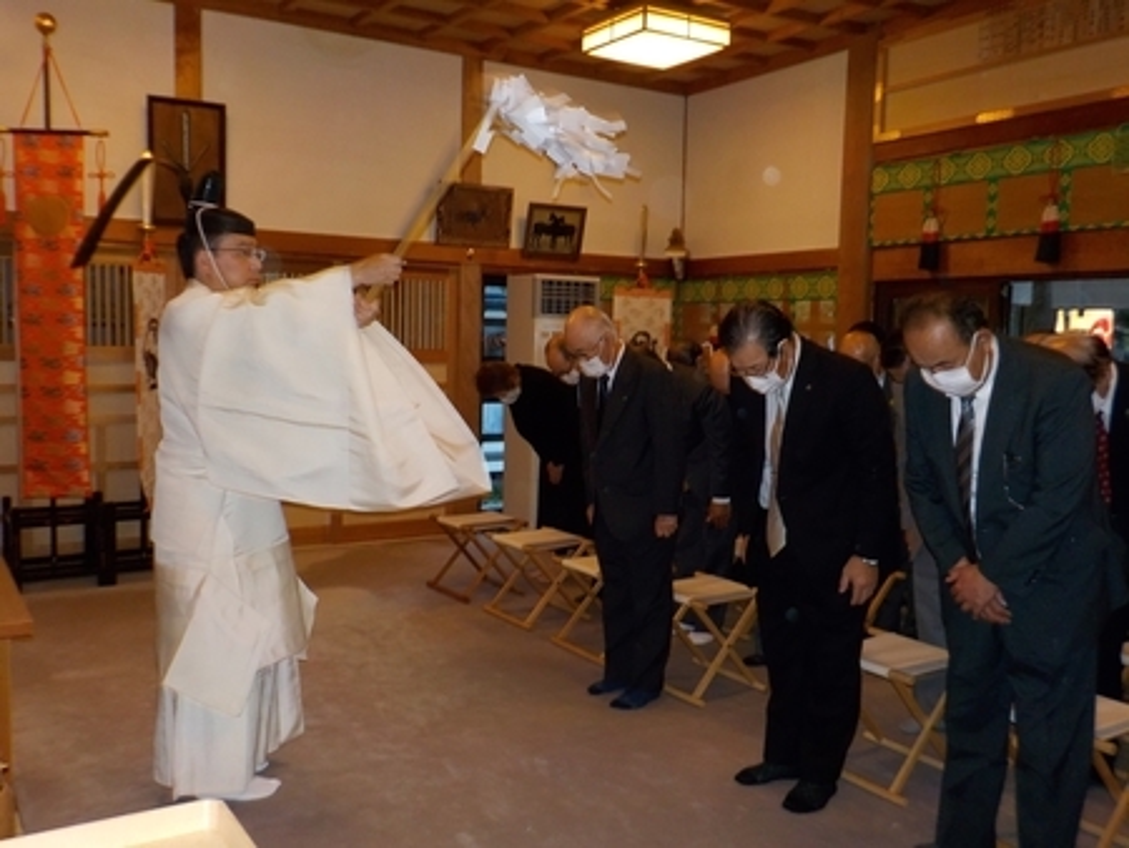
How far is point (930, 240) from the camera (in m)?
6.42
